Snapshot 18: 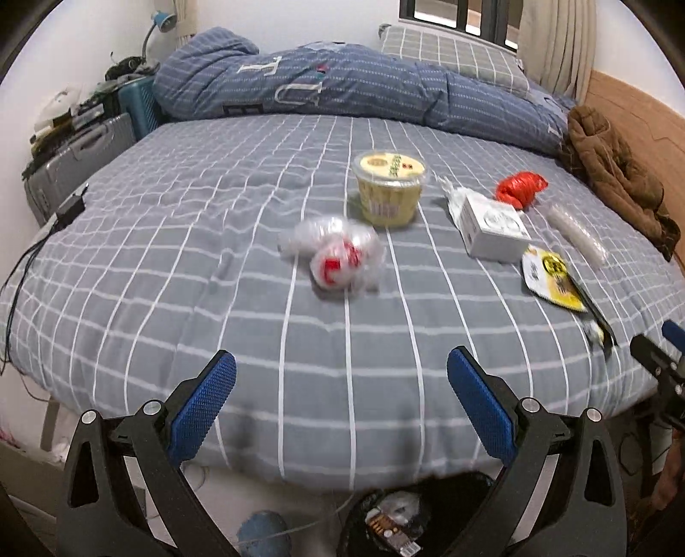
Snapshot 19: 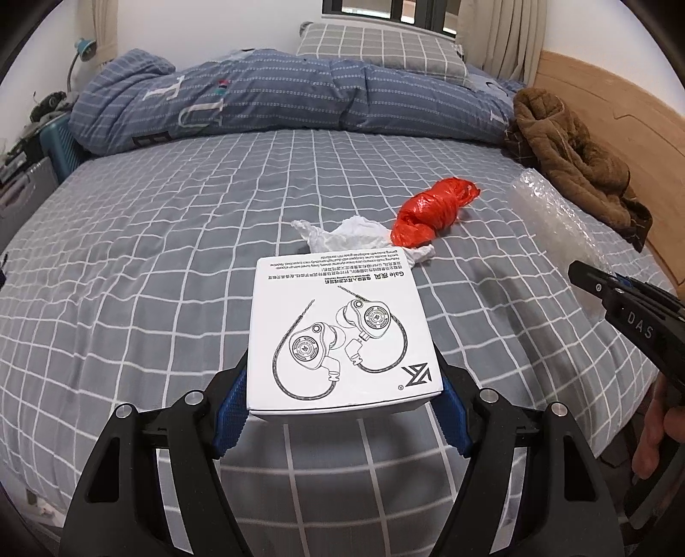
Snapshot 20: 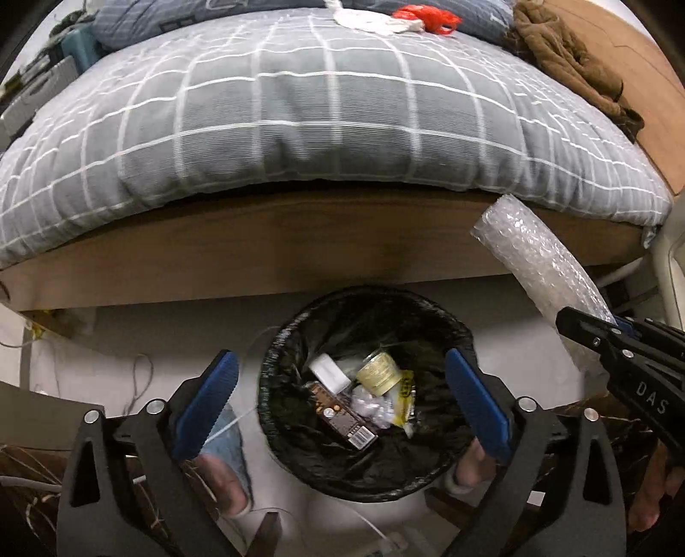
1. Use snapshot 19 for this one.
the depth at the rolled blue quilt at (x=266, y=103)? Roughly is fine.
Approx. 567 millimetres
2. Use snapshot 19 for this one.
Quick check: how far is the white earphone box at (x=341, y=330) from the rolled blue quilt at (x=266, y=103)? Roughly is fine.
Approx. 709 millimetres
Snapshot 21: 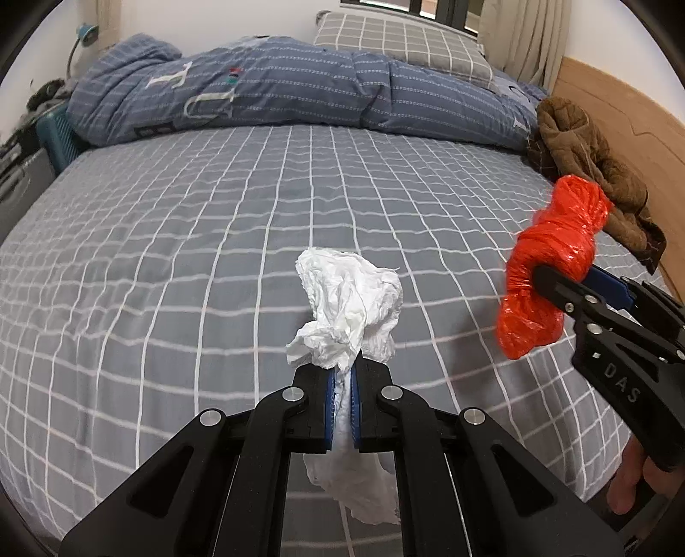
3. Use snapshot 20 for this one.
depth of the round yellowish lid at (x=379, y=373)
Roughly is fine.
Approx. 438 millimetres
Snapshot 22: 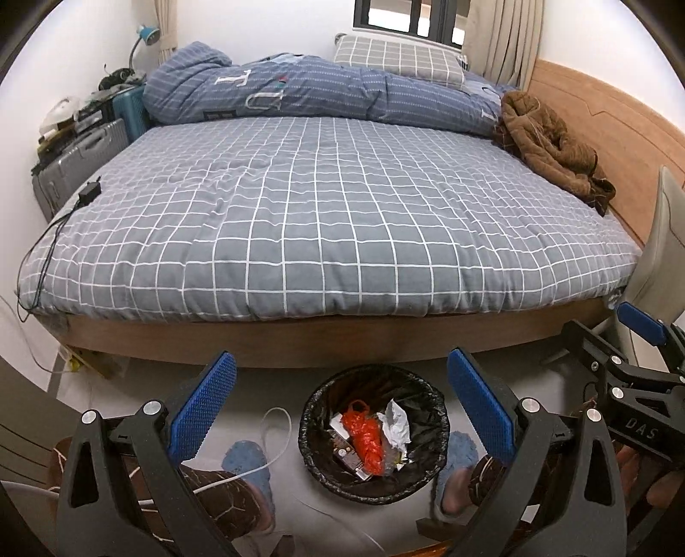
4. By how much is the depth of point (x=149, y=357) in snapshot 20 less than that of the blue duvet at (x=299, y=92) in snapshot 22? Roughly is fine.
282 millimetres
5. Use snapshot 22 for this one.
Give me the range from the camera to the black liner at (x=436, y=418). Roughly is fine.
Approx. 449 millimetres
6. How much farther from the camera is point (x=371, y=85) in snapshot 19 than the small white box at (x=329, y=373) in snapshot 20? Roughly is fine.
119 millimetres
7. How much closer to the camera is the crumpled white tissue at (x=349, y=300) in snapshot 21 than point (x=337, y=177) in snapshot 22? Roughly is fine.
366 millimetres
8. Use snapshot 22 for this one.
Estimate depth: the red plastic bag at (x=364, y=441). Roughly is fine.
Approx. 515 millimetres
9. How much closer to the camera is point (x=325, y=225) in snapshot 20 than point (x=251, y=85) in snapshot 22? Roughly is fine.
548 millimetres
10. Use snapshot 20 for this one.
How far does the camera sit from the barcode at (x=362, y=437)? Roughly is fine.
Approx. 405 millimetres
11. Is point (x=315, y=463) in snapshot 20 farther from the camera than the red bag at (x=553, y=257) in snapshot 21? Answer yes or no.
Yes
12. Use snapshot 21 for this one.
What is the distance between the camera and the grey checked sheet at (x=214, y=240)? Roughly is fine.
Approx. 270 millimetres
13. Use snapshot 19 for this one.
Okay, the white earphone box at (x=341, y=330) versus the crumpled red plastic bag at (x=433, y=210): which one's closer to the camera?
The white earphone box
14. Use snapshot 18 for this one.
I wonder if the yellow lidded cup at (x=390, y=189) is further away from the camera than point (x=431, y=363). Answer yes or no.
Yes
